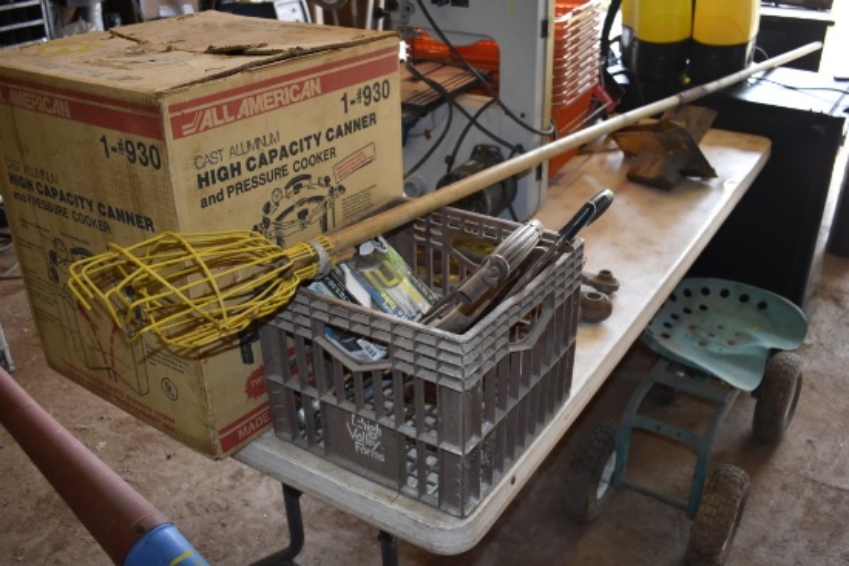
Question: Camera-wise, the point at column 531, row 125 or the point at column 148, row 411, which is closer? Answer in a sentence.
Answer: Out of the point at column 531, row 125 and the point at column 148, row 411, closest to the camera is the point at column 148, row 411.

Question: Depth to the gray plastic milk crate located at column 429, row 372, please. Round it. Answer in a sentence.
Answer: The camera's distance to the gray plastic milk crate located at column 429, row 372 comes out to 1.5 m.

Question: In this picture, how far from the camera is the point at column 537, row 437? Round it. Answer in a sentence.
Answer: In camera coordinates, the point at column 537, row 437 has a depth of 1.8 m.

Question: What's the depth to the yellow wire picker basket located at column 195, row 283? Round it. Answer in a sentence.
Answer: The picture puts the yellow wire picker basket located at column 195, row 283 at a depth of 1.5 m.

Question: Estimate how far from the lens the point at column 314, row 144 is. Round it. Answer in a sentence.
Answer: Relative to the camera, the point at column 314, row 144 sits at a depth of 1.7 m.

